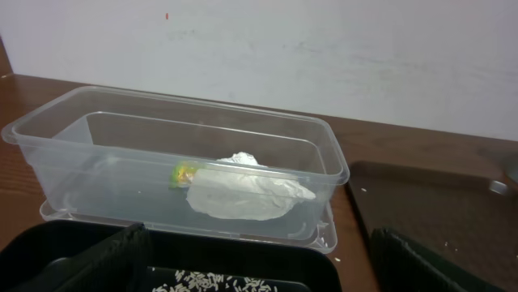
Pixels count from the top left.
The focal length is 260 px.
How far am I from the black tray @ (295, 268), measured at the fingertips?
(1) 175 millimeters
(2) 340 millimeters
(1)
How far ahead of your fingertips is the brown tray @ (452, 210), counting only the way the gripper faces?
(1) 333 millimeters
(2) 232 millimeters
(2)
How far to the left or right of where the gripper is pointing is the brown tray @ (452, 210)?
(1) 280 millimeters to the left
(2) 280 millimeters to the right
(2)
